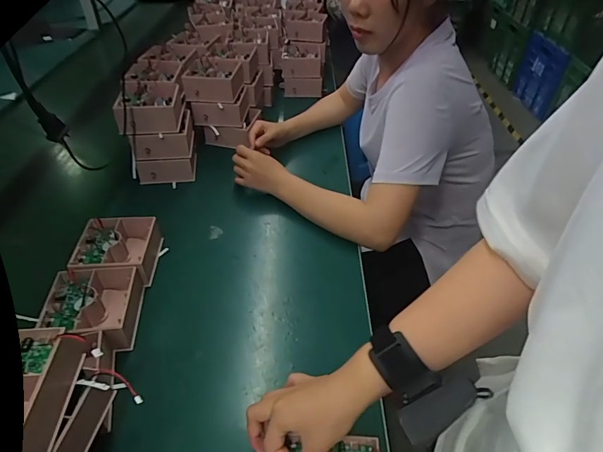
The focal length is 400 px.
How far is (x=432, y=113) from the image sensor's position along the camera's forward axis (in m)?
0.59

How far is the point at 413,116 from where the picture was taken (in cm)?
58.8

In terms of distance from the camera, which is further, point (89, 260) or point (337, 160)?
point (337, 160)

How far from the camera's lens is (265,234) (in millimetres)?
661

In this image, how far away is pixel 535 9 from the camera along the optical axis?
2235mm

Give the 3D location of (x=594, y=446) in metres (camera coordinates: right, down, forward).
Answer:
(0.150, 0.113, 0.203)

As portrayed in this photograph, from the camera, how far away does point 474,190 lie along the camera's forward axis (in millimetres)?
738

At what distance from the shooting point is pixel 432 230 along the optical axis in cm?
78.4

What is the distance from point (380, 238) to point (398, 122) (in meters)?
0.18

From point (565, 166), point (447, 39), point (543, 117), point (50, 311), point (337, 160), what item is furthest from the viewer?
point (543, 117)

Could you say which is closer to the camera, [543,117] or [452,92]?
[452,92]

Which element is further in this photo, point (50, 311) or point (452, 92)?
point (452, 92)

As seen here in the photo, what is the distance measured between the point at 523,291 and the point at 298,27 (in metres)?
0.95

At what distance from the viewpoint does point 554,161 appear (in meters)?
0.27

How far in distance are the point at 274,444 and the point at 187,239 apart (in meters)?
0.37

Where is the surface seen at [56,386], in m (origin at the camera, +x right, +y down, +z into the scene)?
(-0.220, 0.145, 0.356)

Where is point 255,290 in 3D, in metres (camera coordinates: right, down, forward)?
(-0.067, 0.093, 0.574)

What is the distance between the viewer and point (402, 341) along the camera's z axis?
0.33 metres

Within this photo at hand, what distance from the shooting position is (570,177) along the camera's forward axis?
25.8 cm

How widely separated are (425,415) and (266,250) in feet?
1.22

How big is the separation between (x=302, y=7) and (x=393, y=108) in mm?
731

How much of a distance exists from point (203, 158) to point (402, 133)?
1.419 feet

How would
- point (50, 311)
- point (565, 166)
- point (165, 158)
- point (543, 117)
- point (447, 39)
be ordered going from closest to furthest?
point (565, 166)
point (50, 311)
point (447, 39)
point (165, 158)
point (543, 117)
